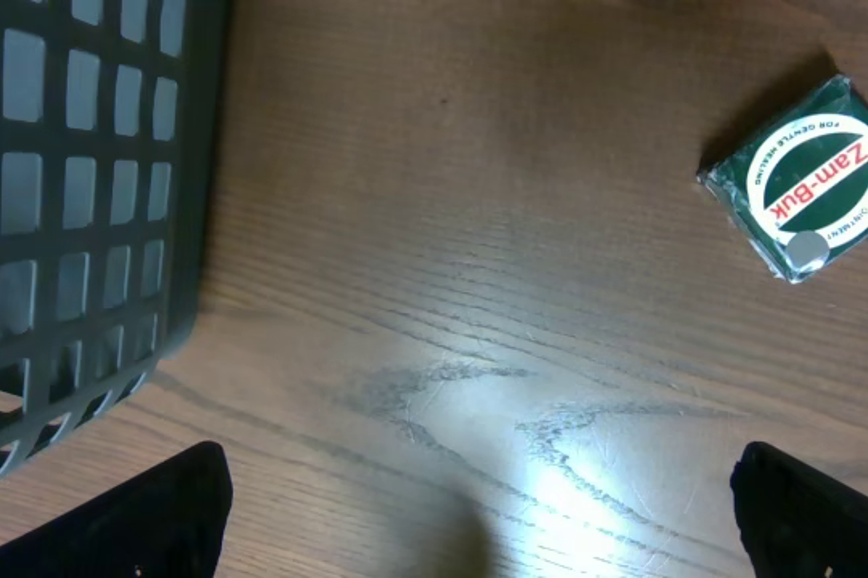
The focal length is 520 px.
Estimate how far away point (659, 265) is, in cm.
25.5
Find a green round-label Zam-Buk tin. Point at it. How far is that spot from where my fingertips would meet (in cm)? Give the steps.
Where the fingertips would meet: pixel (471, 475), depth ≈ 9.5 cm
Green round-label Zam-Buk tin: pixel (820, 177), depth ≈ 21.4 cm
Ahead = object depth − fingertip depth = 21.4 − 9.5 = 11.9 cm
Right of the fingertips ≈ 14.3 cm
Down from the fingertips ≈ -8.1 cm
Total distance = √(ahead² + right² + down²) = √(11.9² + 14.3² + (-8.1)²) = 20.3 cm
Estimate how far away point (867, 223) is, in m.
0.215
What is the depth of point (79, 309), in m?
0.201
